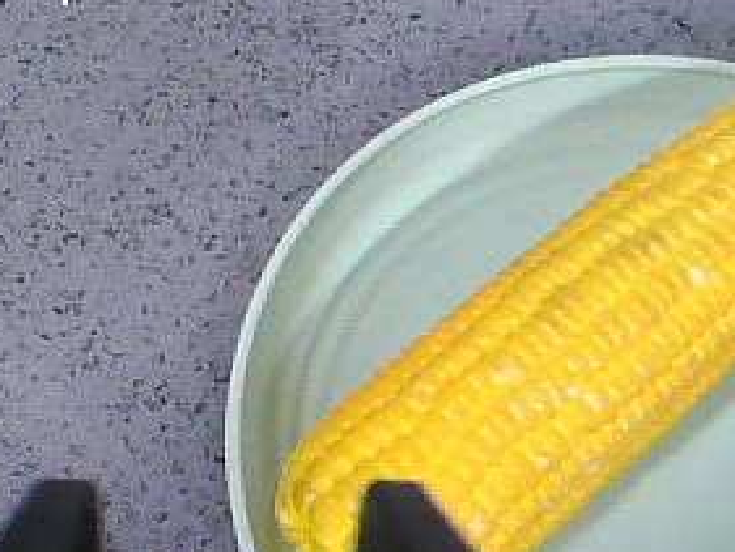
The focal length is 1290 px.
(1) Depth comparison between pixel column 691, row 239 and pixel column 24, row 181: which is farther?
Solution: Pixel column 24, row 181.
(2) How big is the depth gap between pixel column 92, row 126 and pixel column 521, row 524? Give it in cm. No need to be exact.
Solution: 8 cm.
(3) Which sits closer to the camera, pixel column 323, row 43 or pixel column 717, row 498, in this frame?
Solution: Pixel column 717, row 498.
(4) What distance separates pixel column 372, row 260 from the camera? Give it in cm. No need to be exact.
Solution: 32 cm.
